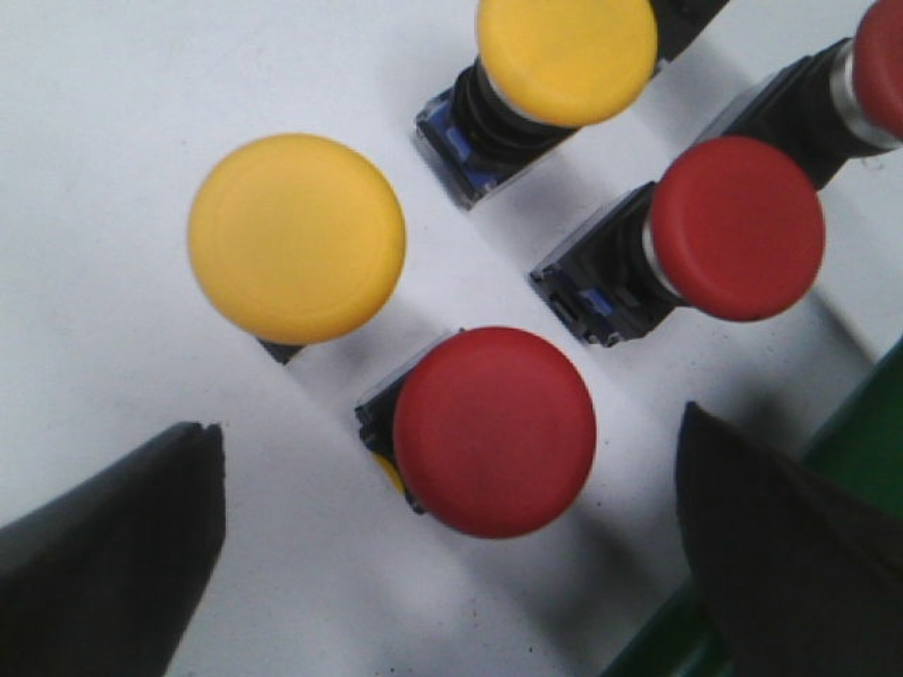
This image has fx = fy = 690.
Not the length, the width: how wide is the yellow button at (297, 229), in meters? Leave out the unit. 0.037
